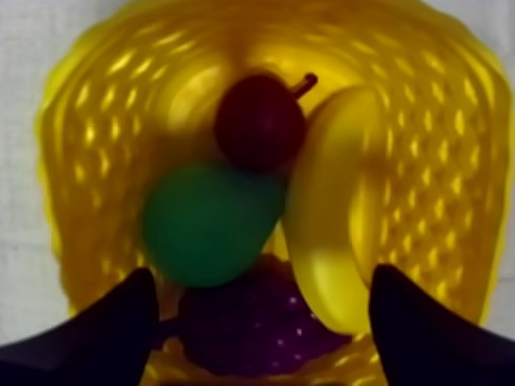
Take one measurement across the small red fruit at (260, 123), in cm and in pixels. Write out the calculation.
Actual size ≈ 4.6 cm
Endpoints: (251, 169), (271, 74)
Size in pixels = √((271 − 251)² + (169 − 74)²) = 97 px
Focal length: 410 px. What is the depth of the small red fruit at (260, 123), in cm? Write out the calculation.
Distance from the camera = focal length × actual size / size in pixels = 410 × 4.6 / 97 = 19.4 cm
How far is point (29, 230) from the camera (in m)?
0.224
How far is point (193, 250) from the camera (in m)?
0.180
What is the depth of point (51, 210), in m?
0.120
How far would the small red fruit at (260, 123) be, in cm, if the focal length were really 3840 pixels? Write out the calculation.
Distance from the camera = focal length × actual size / size in pixels = 3840 × 4.6 / 97 = 182.1 cm
